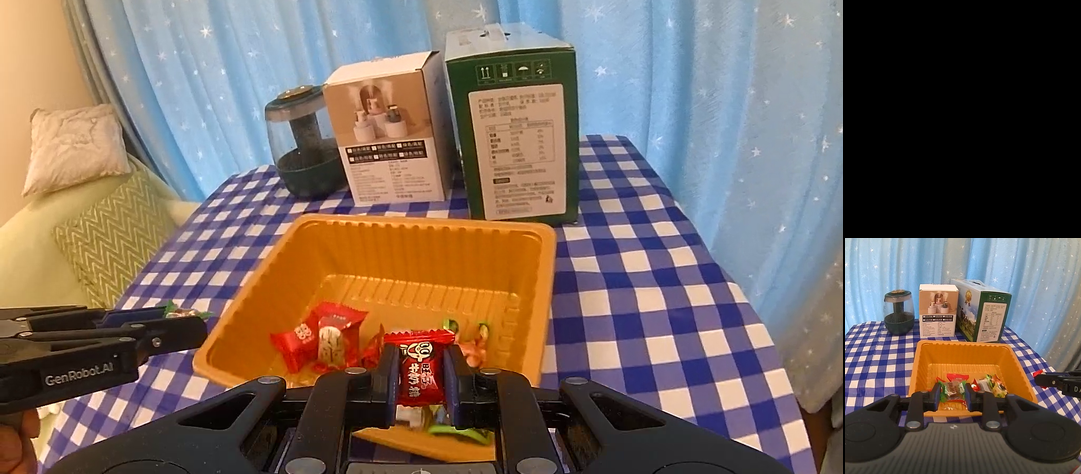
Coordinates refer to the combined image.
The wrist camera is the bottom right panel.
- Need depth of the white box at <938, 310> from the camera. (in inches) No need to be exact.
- Approx. 17 in.
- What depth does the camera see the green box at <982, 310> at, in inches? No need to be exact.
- Approx. 16 in.
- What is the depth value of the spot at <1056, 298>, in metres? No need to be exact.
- Approx. 0.70 m.
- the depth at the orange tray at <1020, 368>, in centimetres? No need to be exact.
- Approx. 33 cm.
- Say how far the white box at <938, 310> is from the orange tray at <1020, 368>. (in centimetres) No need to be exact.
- Approx. 32 cm.
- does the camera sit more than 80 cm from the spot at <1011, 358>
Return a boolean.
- False
